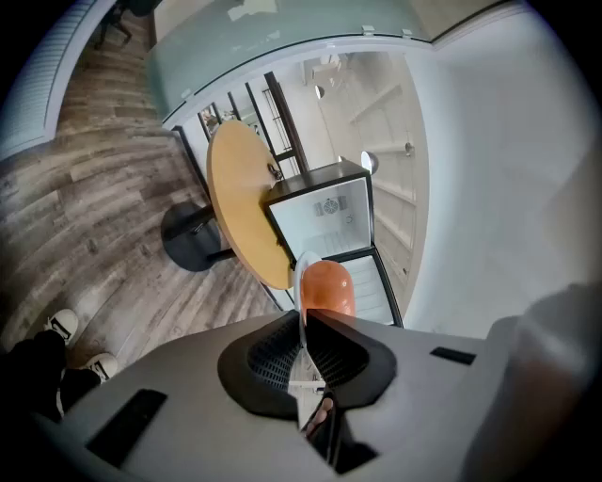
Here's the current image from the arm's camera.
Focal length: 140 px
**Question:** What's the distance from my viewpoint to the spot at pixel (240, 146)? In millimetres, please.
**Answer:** 536 mm

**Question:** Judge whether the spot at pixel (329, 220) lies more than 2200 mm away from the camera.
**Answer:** No

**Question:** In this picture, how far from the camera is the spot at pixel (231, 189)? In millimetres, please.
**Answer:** 426 mm

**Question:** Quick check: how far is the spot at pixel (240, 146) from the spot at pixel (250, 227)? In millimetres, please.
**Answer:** 384 mm

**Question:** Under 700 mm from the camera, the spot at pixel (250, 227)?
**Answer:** Yes

